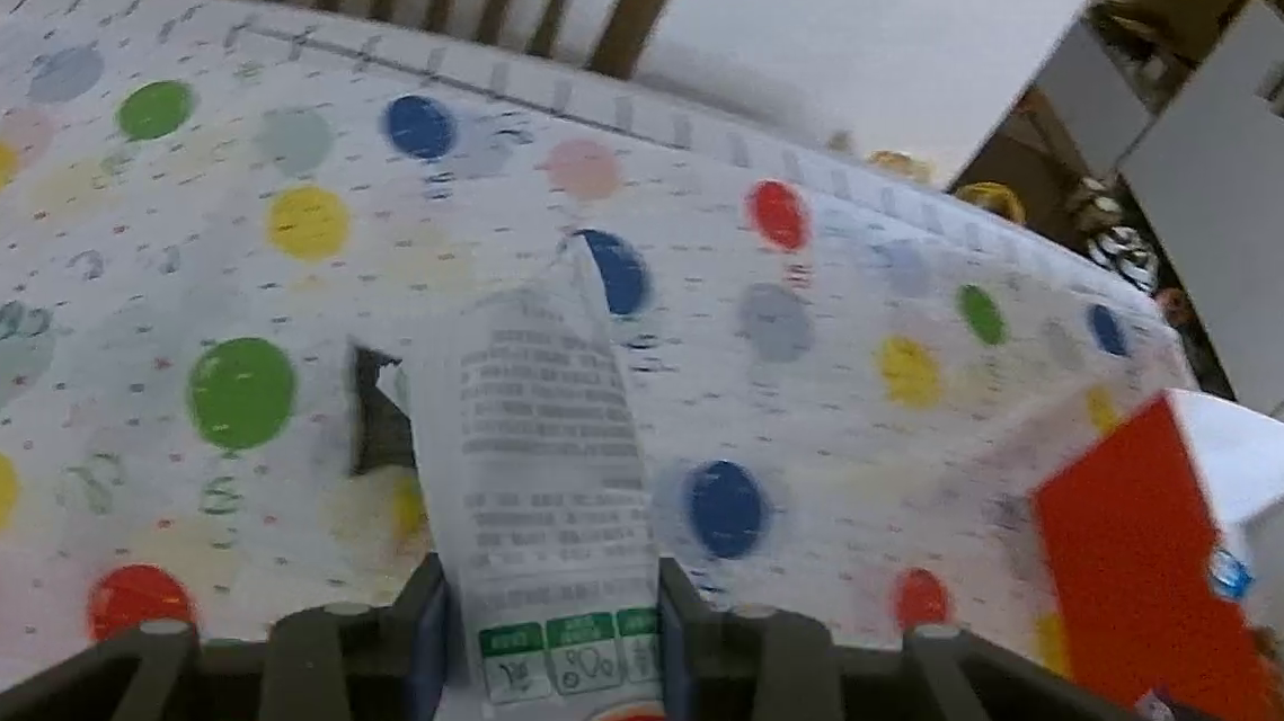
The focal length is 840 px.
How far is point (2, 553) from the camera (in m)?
0.239
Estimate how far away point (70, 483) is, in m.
0.259
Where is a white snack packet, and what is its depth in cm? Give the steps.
Pixel: (548, 444)
Edge pixels: (433, 544), (654, 516)
Size in the image = √((654 − 433)² + (544 − 516)²) = 223 px
Real size ≈ 3.8 cm
Distance from the camera = focal length × real size / size in the image = 840 × 3.8 / 223 = 14.3 cm
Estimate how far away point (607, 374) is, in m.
0.152
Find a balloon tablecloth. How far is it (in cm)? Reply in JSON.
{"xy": [12, 242], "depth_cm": 31.0}
